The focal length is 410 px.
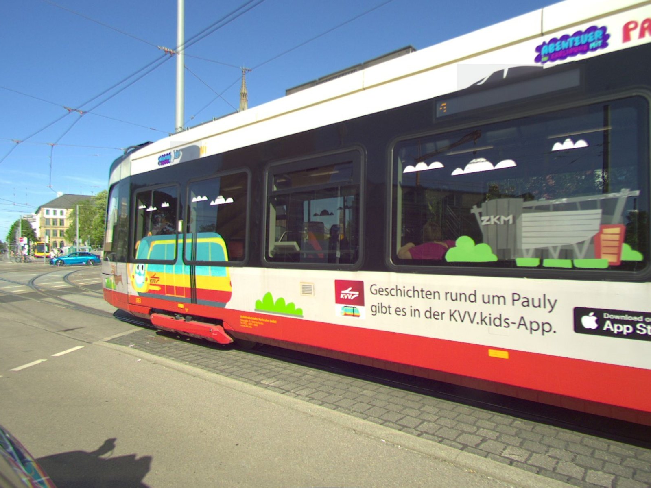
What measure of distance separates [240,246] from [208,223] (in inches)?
38.9

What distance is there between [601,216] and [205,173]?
4.68 metres

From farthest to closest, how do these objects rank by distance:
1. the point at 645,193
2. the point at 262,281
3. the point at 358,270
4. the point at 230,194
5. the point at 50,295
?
the point at 50,295
the point at 230,194
the point at 262,281
the point at 358,270
the point at 645,193

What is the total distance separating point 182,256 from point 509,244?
4.66m

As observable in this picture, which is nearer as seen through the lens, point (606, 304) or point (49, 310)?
point (606, 304)

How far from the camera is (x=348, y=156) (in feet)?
13.9

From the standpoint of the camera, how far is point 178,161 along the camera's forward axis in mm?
6333

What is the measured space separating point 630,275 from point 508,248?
31.2 inches

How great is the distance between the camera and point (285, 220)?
4.86 metres

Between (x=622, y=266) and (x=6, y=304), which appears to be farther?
(x=6, y=304)

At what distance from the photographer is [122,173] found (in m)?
7.84

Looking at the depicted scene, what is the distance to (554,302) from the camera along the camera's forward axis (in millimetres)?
2892

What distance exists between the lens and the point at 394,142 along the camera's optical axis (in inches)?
156

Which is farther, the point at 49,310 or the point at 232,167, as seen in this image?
the point at 49,310

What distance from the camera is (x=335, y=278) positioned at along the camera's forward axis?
4.22m

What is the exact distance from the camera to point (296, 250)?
4.71 m

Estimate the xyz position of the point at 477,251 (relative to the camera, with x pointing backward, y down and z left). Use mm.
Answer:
(-3358, 58, -1264)

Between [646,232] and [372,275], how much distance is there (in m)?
2.14

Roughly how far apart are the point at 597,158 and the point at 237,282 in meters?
4.64

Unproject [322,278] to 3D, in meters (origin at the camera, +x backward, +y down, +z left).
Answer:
(-4.36, 0.36, 0.04)

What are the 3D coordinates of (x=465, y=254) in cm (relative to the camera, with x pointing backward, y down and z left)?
(-351, 9, -121)

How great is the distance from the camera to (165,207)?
6.56 m

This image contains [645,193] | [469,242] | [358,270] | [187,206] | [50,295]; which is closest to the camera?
[645,193]
